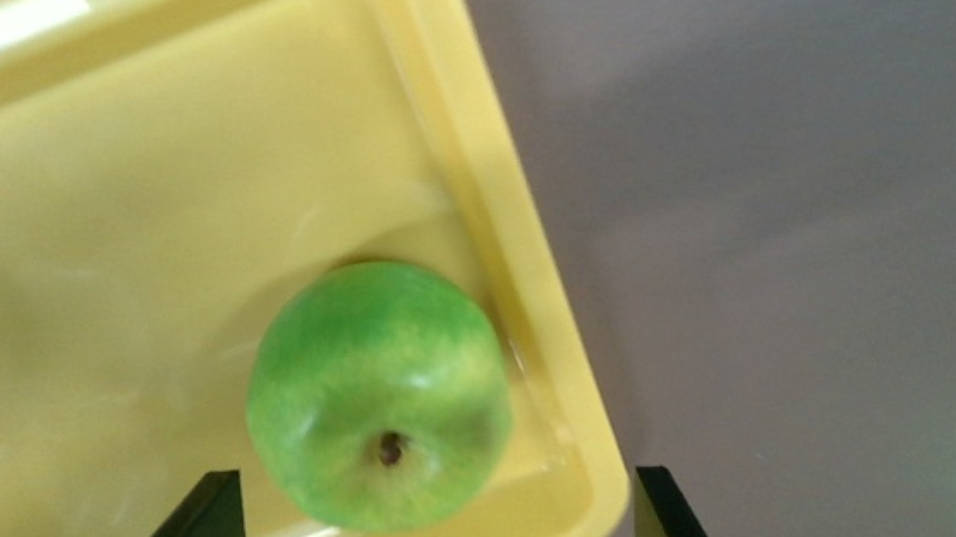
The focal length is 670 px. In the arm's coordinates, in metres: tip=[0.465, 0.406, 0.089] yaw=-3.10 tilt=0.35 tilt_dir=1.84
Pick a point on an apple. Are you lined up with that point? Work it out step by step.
Apple: pixel (381, 393)
Spot straight below the gripper: (436, 419)
Offset right in the picture ≈ -0.015 m
Offset up in the picture ≈ 0.010 m
Picture right, in the arm's axes = (cos(yaw), sin(yaw)) = (cos(-3.10), sin(-3.10)) = (-0.999, -0.042)
Picture up, in the arm's axes = (-sin(yaw), cos(yaw)) = (0.042, -0.999)
Move = offset right × picture right + offset up × picture up = -0.015 × (-0.999, -0.042) + 0.010 × (0.042, -0.999) = (0.015, -0.009) m
New position = tip + move = (0.465, 0.406) + (0.015, -0.009) = (0.480, 0.397) m
Length of the move = √(0.015² + (-0.009)²) = 0.017 m
Lined up (within 0.02 m)? 0.017 < 0.02, so yes
